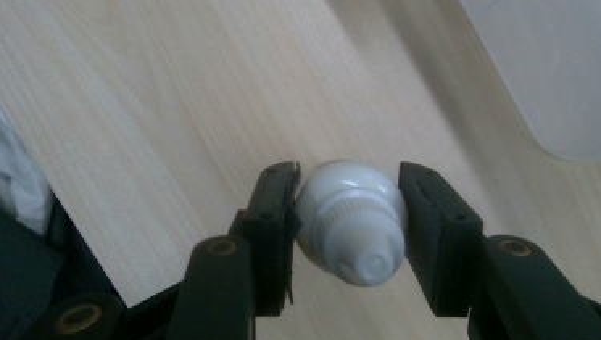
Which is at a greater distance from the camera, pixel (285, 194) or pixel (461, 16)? Pixel (461, 16).
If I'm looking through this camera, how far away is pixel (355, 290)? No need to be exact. 7 inches.
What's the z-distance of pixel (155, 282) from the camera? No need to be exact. 7 inches.
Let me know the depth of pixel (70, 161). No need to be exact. 7 inches.
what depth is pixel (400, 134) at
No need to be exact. 7 inches.
